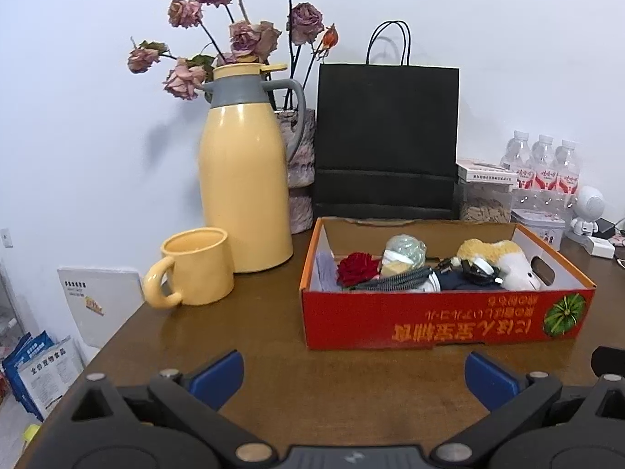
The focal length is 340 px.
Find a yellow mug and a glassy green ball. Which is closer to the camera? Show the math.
Yellow mug: pixel (195, 267), depth: about 39.2 cm
Glassy green ball: pixel (404, 250), depth: about 44.3 cm
Compare the depths: 39.2 < 44.3
Closer: yellow mug
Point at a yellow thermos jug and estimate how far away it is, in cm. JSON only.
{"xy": [243, 171], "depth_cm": 44.1}
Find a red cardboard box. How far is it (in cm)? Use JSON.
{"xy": [446, 325], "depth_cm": 32.9}
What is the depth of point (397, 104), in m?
0.544
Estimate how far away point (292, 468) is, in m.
0.054
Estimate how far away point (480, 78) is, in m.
0.598
